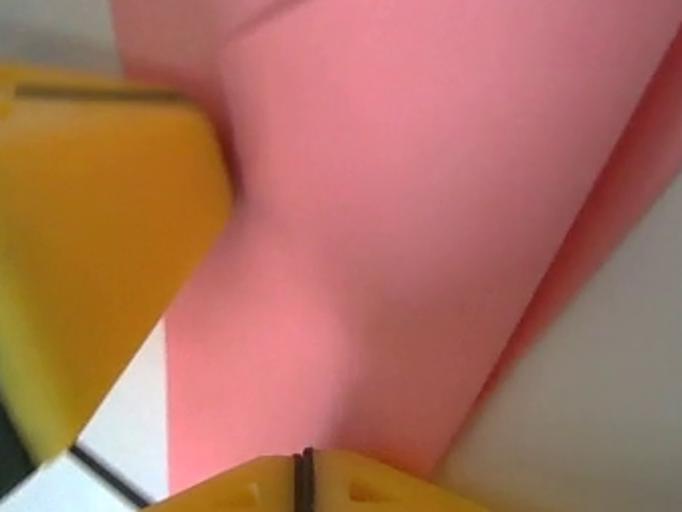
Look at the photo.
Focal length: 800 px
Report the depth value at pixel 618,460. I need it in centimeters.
7.9
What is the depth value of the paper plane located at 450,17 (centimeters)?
7.9
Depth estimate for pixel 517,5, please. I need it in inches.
3.0
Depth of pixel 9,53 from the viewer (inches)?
5.1
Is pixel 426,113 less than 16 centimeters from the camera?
yes
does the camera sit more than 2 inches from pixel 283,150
yes
